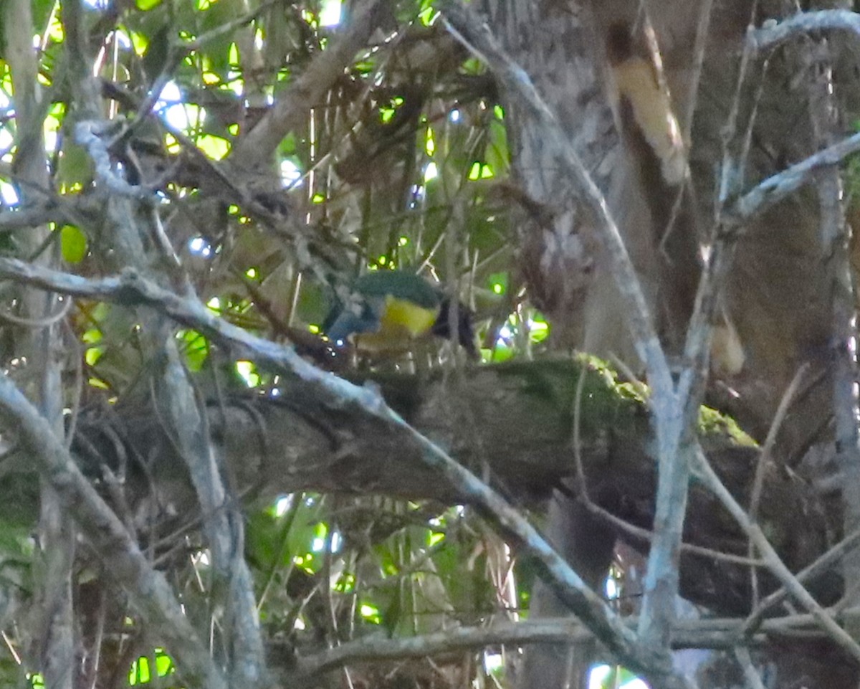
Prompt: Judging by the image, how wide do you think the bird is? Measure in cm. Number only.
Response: 8

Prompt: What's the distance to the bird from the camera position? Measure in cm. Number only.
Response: 178

